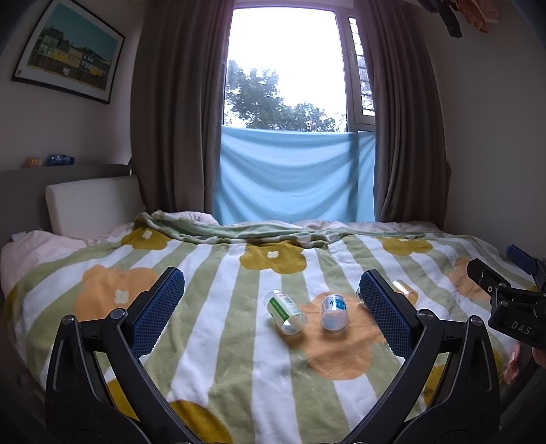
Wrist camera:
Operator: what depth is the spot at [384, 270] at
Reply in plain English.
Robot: About 618 mm.
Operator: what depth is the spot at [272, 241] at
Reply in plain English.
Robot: About 860 mm.
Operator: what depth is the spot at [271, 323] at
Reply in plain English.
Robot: About 432 mm.
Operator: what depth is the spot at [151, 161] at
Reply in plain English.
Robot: About 1070 mm.
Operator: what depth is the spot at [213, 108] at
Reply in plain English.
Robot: About 1063 mm.
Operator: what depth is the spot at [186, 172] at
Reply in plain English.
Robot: About 1072 mm.
